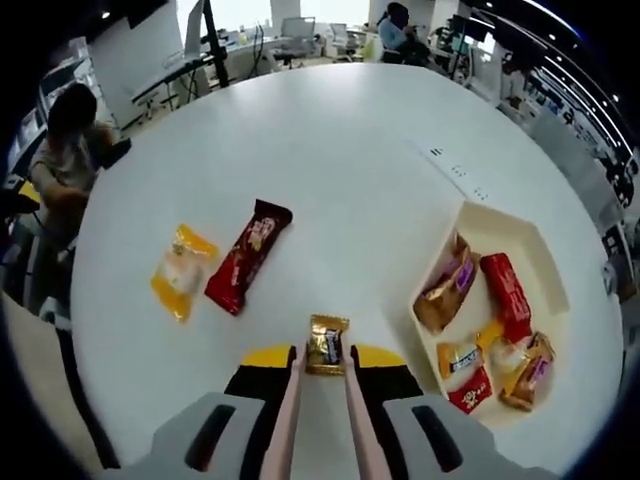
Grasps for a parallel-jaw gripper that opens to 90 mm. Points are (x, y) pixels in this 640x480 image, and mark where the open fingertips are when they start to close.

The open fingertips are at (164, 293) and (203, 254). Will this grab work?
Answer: No

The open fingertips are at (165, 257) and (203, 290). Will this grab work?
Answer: Yes

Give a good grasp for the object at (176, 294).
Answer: [[157, 257], [209, 298]]

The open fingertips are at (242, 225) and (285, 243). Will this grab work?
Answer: Yes

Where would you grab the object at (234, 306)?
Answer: [[237, 231], [272, 270]]

